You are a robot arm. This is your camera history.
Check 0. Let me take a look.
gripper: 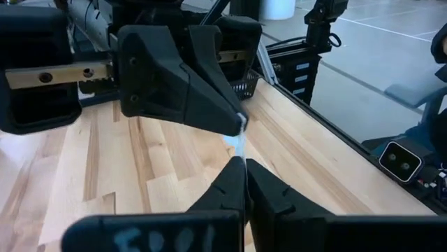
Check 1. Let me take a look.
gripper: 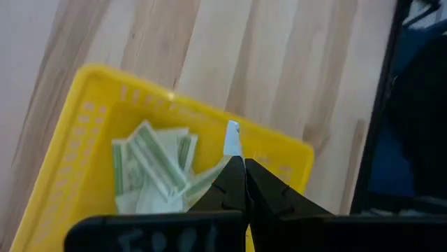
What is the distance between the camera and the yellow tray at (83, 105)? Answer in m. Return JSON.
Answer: {"result_m": 0.111}
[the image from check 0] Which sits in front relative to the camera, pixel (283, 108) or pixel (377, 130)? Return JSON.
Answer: {"result": "pixel (283, 108)"}
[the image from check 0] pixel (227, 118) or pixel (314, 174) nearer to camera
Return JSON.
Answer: {"result": "pixel (227, 118)"}
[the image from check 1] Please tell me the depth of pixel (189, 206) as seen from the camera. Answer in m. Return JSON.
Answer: {"result_m": 0.174}
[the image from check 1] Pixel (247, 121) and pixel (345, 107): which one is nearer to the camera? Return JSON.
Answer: {"result": "pixel (247, 121)"}
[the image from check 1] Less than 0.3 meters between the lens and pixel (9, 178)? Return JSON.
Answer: {"result": true}
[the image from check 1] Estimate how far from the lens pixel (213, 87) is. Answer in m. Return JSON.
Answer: {"result_m": 0.188}
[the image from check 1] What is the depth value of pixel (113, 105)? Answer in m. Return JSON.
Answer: {"result_m": 0.155}
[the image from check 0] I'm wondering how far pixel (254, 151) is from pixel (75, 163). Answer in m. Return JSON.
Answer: {"result_m": 0.295}
